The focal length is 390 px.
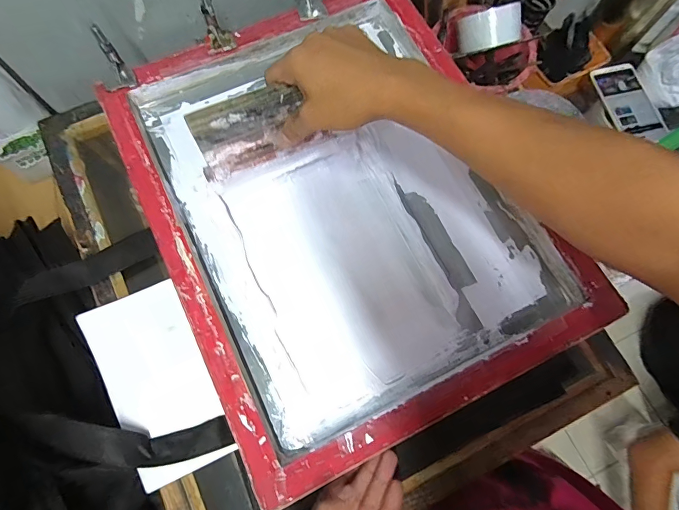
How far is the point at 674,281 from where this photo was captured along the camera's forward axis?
9.65 inches

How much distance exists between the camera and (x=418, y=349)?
415 millimetres

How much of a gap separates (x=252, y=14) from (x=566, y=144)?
56.5cm

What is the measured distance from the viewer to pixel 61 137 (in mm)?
472

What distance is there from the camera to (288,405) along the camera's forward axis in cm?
39.2

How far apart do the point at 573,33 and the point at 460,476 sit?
681 millimetres

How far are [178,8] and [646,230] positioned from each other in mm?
620

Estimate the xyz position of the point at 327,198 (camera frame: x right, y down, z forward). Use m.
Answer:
(-0.014, -0.067, 0.461)

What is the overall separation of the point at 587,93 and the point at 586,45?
0.08 metres

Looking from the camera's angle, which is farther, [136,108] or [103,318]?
[136,108]

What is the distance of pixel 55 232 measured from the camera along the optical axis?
0.49 meters

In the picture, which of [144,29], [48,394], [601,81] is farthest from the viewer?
[601,81]

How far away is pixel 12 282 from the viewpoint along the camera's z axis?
1.461 feet

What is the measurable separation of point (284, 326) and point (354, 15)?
418mm

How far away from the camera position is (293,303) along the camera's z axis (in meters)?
0.42

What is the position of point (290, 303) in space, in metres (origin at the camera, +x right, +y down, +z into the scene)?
(-0.054, 0.054, 0.423)

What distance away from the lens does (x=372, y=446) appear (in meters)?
0.36

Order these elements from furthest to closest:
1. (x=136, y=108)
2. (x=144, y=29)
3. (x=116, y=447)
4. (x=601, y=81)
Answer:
(x=601, y=81)
(x=144, y=29)
(x=136, y=108)
(x=116, y=447)

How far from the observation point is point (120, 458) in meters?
0.35

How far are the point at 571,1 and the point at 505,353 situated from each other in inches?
26.63

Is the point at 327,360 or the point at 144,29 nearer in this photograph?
the point at 327,360

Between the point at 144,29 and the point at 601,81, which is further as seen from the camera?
the point at 601,81

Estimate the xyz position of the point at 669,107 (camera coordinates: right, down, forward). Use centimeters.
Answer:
(57.1, -25.5, 69.0)
